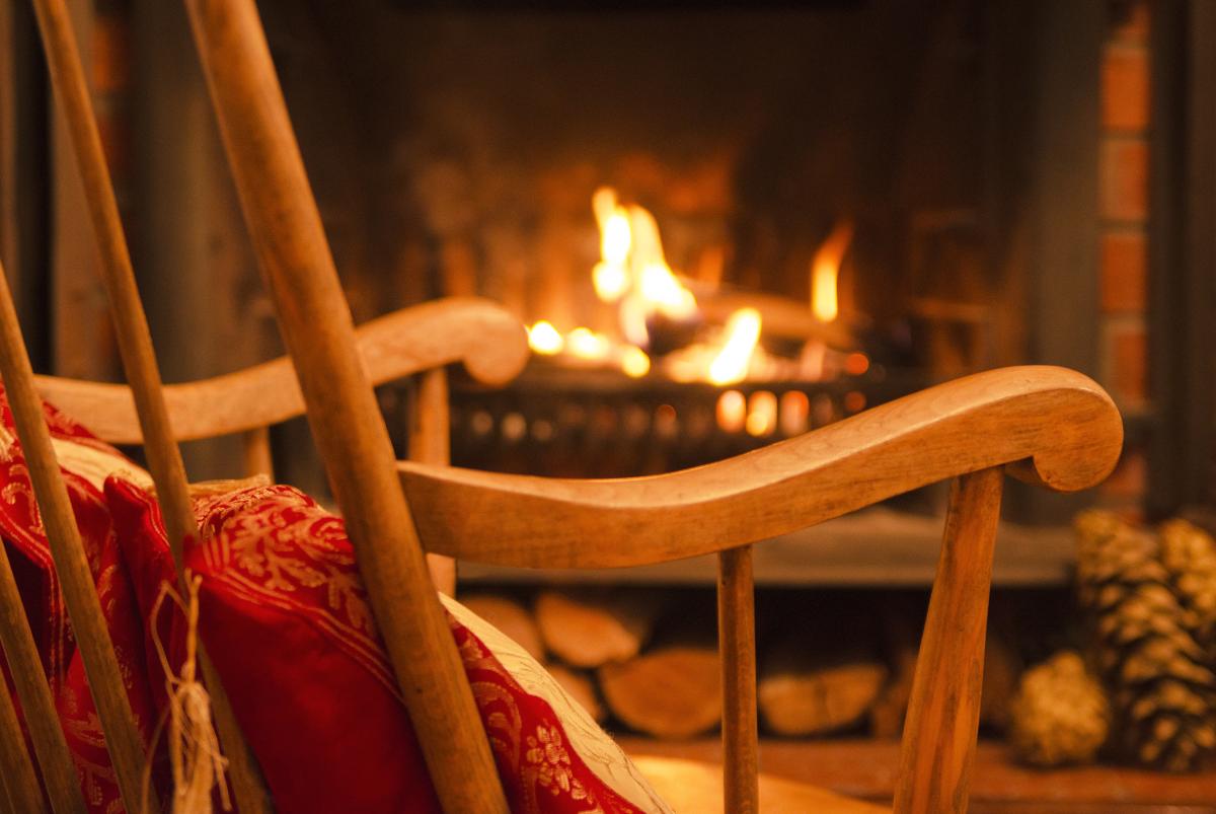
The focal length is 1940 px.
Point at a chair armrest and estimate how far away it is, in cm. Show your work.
Position in the image: (777, 478)
Opposite edges: (422, 541), (1118, 415)
Apparent size = √((1118 − 422)² + (541 − 415)²) = 707 px
Real size ≈ 41.2 cm
Depth = focal length × real size / apparent size = 1940 × 41.2 / 707 = 113.1 cm
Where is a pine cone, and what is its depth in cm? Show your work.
Position in the image: (1058, 713)
Opposite edges: (1047, 765), (1072, 651)
Apparent size = √((1072 − 1047)² + (765 − 651)²) = 117 px
Real size ≈ 11.8 cm
Depth = focal length × real size / apparent size = 1940 × 11.8 / 117 = 195.7 cm
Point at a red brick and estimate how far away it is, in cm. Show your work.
Position in the image: (1125, 88)
Opposite edges: (1125, 46), (1125, 129)
Apparent size = 129 − 46 = 83 px
Real size ≈ 8.8 cm
Depth = focal length × real size / apparent size = 1940 × 8.8 / 83 = 205.7 cm
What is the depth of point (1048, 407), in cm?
114.7
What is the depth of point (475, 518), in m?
1.077
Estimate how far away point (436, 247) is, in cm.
235.2
